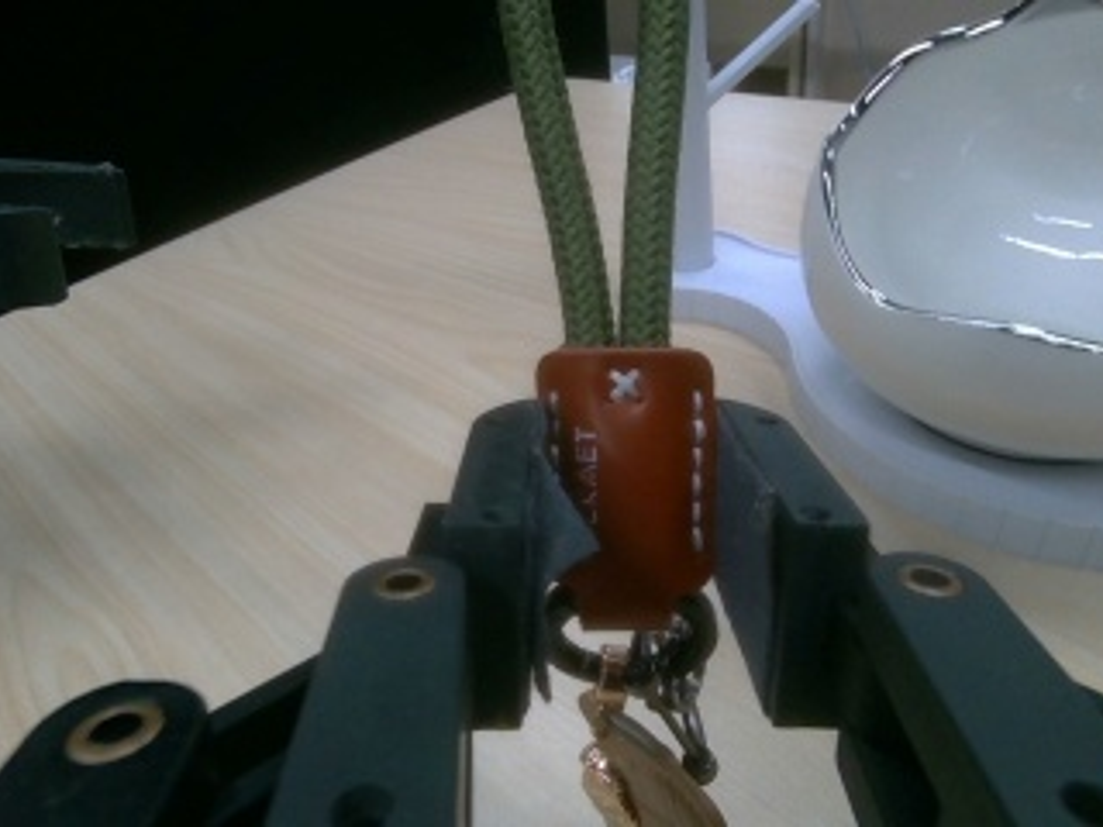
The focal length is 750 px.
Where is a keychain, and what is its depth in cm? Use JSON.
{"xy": [625, 466], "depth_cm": 8.4}
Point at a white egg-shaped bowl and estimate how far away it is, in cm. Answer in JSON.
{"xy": [1066, 242], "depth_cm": 23.5}
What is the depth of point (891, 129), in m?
0.23
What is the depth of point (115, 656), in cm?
22.1
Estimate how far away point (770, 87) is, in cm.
167.4
